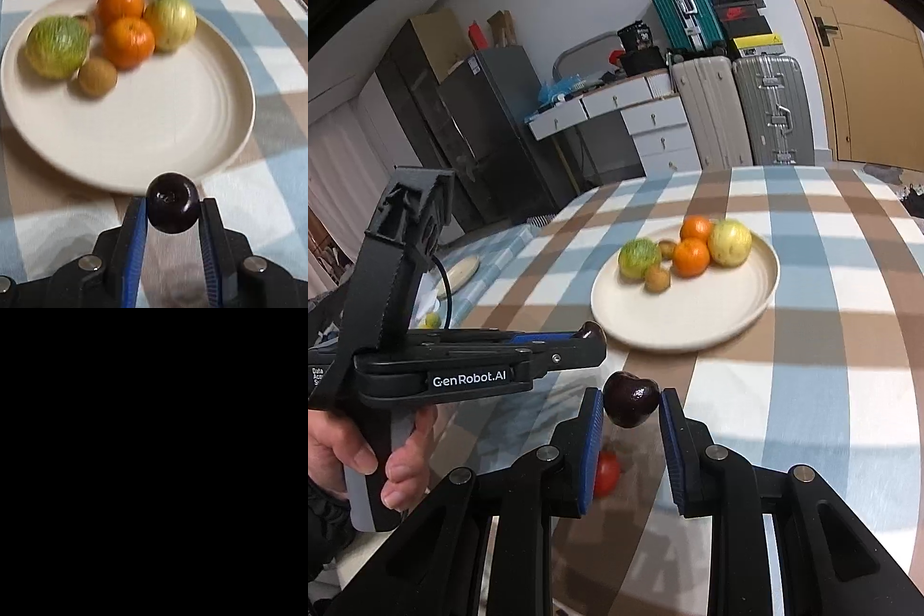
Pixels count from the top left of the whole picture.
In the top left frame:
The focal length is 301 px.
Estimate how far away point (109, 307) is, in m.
0.066
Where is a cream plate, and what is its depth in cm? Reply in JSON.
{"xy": [170, 135], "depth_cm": 25.4}
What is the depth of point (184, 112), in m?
0.271
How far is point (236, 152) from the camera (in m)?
0.238
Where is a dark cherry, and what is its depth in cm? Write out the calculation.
Position in the image: (173, 209)
Edges: (172, 172), (174, 234)
Apparent size = √((174 - 172)² + (234 - 172)²) = 62 px
Actual size ≈ 2.6 cm
Distance = focal length × actual size / apparent size = 301 × 2.6 / 62 = 12.6 cm
